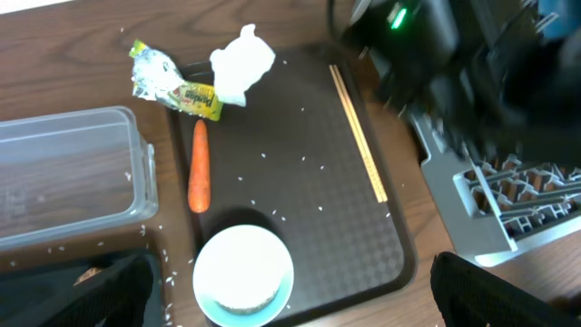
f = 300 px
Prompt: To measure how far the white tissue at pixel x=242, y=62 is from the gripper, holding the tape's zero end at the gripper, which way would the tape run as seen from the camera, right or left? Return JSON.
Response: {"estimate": "left"}

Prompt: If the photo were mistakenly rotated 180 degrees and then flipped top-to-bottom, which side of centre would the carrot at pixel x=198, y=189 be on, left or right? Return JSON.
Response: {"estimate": "right"}

